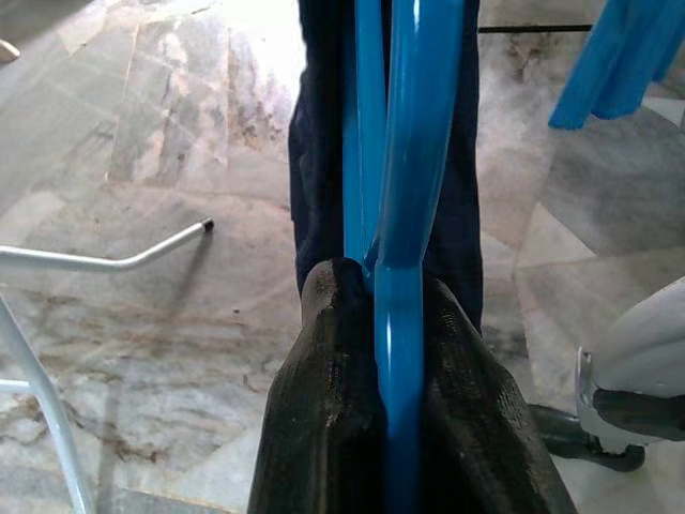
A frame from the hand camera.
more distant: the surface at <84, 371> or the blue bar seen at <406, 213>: the surface at <84, 371>
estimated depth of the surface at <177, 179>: 1079 mm
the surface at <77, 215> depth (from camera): 1033 mm
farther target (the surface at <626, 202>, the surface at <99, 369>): the surface at <626, 202>
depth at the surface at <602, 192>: 995 mm
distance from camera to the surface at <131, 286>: 921 mm
